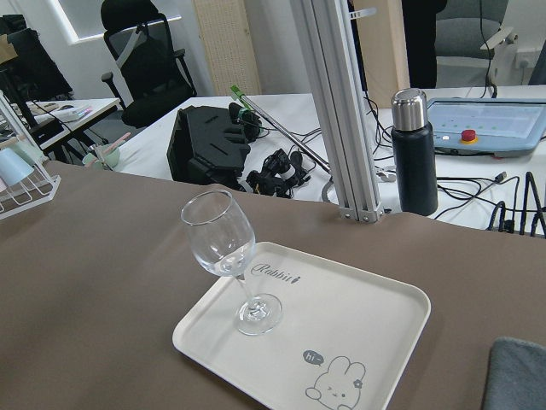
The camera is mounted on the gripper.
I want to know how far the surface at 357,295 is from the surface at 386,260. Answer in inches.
2.8 inches.
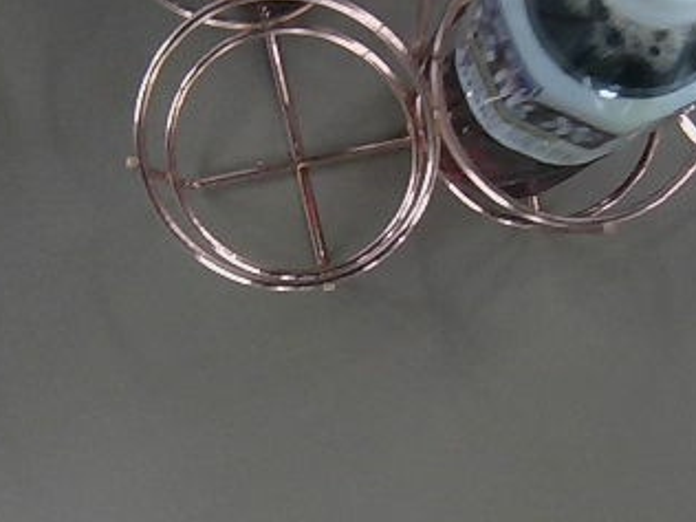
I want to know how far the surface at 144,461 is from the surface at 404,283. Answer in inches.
5.2 inches.
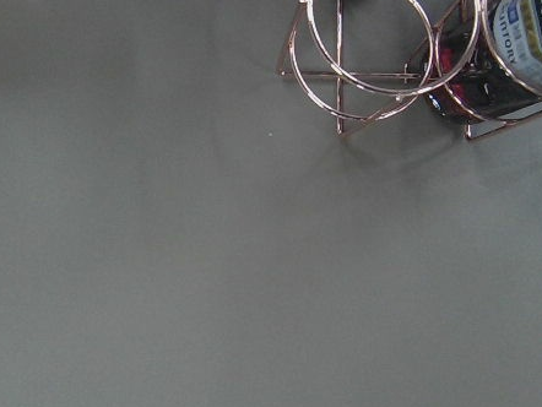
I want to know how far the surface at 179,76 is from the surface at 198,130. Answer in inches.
1.5 inches.
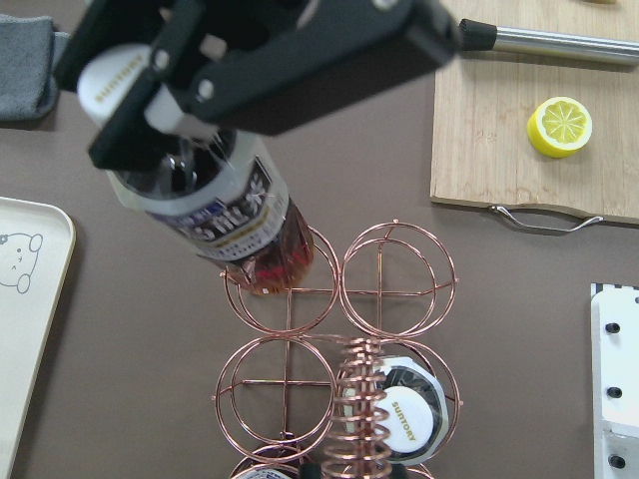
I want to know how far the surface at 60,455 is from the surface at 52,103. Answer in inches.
13.8 inches.
